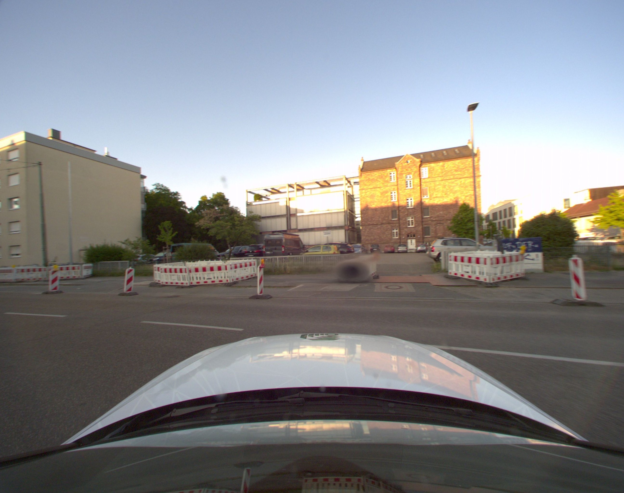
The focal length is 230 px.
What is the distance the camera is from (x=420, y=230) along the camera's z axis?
150ft

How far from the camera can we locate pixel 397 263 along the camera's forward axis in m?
16.5

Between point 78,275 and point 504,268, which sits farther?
point 78,275

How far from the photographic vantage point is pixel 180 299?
30.5 ft

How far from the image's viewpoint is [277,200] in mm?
56933

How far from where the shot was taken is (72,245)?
97.9 ft

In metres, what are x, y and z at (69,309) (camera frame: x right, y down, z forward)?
(-8.46, 2.19, 8.01)

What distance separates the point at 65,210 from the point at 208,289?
107ft

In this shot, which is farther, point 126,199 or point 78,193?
point 126,199

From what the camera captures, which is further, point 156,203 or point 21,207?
point 156,203

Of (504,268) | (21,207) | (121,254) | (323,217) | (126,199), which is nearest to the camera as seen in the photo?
(504,268)

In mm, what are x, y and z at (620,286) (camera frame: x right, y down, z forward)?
(9655, 1304, 7415)

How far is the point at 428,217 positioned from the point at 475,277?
39384 mm

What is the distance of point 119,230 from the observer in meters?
35.0

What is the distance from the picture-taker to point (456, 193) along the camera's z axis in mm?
44084

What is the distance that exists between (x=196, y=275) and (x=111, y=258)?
13.8 metres

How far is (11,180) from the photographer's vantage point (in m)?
27.7

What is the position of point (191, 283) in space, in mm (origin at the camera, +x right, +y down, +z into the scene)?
(-6437, 1947, 12013)

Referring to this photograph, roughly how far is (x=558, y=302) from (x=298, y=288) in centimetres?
832

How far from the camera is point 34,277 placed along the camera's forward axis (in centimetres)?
1757

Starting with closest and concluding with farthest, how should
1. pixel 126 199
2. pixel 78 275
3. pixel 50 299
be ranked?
pixel 50 299, pixel 78 275, pixel 126 199

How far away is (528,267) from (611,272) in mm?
2647

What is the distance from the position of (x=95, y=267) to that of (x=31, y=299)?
43.4ft
